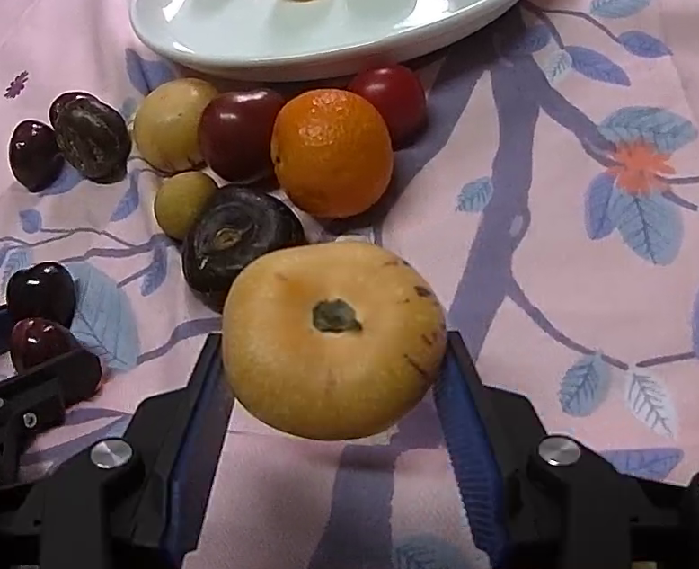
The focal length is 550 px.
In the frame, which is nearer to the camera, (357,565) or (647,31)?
(357,565)

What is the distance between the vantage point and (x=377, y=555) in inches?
4.83

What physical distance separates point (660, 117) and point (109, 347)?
23.9 cm

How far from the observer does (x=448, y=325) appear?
0.17 meters

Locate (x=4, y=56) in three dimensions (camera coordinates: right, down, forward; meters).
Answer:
(-0.286, -0.178, 0.361)

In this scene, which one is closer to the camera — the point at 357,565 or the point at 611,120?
the point at 357,565

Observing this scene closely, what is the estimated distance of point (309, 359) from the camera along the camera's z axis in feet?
0.34

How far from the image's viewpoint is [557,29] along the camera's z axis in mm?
233

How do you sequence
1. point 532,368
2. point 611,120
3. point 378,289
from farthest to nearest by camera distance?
point 611,120 > point 532,368 > point 378,289

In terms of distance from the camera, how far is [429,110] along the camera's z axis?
0.23 metres

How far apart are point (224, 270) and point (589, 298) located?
0.394 ft

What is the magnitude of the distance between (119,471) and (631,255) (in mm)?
164

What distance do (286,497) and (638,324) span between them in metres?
0.12

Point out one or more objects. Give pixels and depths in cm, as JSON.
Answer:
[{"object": "yellow-orange round fruit", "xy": [337, 341], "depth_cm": 10.4}]

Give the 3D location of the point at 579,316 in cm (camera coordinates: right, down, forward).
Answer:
(7.2, 1.2, 16.5)

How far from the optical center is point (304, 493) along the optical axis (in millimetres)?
133

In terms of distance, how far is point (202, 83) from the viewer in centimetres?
23.1

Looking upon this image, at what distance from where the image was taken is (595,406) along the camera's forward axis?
14.8cm
